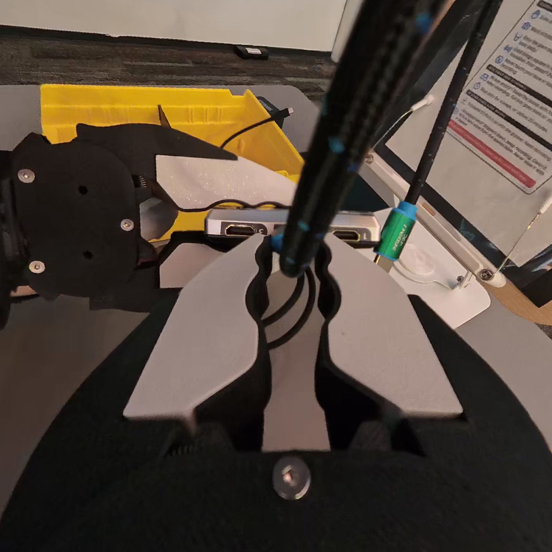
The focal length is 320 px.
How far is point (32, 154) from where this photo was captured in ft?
0.455

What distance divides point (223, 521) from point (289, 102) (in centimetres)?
82.3

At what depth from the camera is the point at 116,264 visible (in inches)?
6.38

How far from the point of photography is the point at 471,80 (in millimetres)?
305

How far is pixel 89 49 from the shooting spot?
2185 millimetres

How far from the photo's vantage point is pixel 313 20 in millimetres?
2822

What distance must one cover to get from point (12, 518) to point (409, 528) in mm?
60

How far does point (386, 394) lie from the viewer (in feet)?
0.220

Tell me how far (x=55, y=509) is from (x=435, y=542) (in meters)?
0.057

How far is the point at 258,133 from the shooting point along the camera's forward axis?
50.4 centimetres

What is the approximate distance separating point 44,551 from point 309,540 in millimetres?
36

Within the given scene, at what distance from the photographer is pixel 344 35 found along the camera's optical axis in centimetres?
295.5

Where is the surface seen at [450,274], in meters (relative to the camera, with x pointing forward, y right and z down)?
(0.483, 0.277, -0.006)

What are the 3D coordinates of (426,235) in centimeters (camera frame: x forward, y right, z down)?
(53.1, 26.4, -7.4)

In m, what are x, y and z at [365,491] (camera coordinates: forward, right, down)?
(0.050, 0.014, 0.033)

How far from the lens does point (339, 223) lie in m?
0.157

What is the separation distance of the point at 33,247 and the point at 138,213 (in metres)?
0.046

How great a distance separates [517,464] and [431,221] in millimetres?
316
